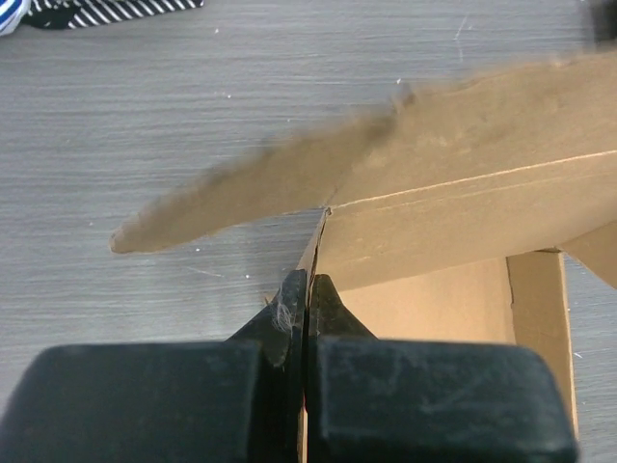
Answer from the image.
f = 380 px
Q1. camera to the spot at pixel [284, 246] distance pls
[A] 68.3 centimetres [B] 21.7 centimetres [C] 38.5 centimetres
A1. C

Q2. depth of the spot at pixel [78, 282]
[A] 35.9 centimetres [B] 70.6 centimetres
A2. A

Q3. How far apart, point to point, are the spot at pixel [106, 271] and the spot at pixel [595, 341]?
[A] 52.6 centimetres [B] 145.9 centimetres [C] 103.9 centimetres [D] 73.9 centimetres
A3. A

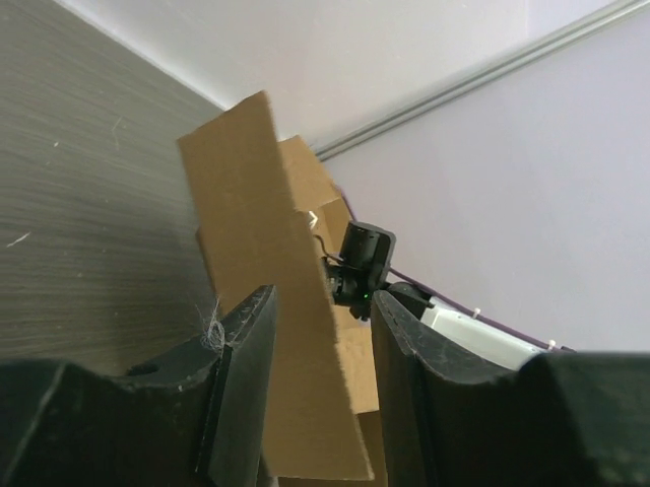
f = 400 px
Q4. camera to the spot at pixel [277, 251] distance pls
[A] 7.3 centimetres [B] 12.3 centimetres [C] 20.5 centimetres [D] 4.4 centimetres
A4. C

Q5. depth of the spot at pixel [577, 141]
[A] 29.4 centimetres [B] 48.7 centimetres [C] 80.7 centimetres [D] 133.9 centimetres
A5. C

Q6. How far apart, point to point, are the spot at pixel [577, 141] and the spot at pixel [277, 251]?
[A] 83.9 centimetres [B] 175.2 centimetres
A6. A

